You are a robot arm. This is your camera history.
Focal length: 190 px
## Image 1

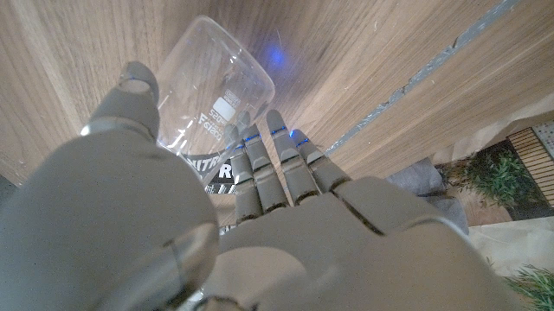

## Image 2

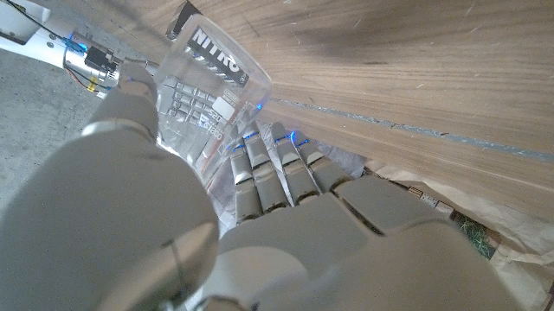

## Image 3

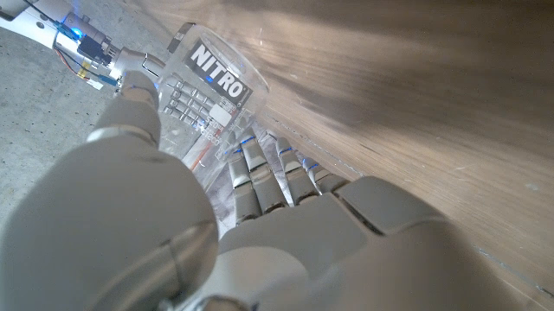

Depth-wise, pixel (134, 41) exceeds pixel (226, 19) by 557 mm.
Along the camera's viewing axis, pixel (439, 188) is 160 mm out.
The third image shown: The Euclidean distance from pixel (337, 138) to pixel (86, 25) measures 421 mm.
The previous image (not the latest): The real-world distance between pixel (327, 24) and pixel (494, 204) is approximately 493 mm.
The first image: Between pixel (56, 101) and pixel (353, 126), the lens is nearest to pixel (56, 101).
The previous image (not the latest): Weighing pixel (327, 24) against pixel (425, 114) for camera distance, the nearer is pixel (327, 24).
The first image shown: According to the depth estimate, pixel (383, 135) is 337 mm from the camera.
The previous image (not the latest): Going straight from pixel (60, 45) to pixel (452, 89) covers 534 mm.
